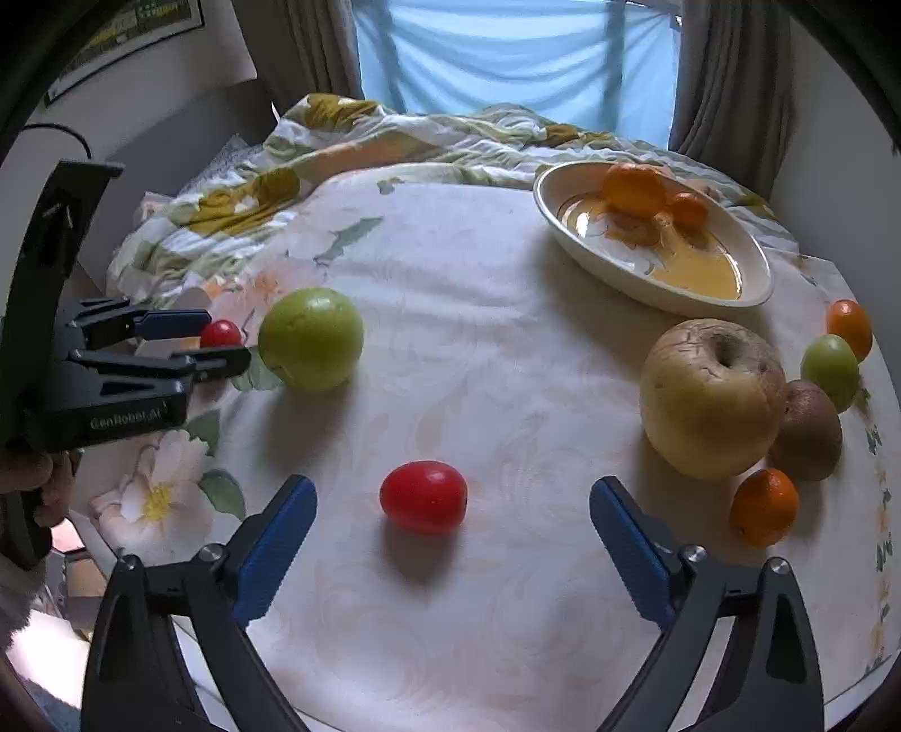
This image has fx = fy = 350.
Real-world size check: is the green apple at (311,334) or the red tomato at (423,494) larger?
The green apple
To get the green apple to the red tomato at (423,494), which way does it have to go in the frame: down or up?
Down
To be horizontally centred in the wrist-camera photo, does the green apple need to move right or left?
Right
